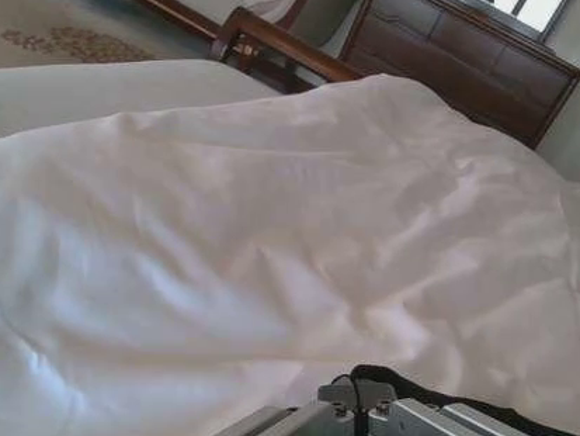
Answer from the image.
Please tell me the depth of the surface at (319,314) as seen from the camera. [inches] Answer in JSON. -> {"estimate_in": 15.1}
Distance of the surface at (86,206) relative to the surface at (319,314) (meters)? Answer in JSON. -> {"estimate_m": 0.167}
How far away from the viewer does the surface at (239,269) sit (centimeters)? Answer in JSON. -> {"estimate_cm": 37.8}
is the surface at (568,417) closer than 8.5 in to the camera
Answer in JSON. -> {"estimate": false}
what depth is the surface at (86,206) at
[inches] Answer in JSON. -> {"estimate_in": 12.8}
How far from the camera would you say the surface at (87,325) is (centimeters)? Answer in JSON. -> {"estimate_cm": 28.4}
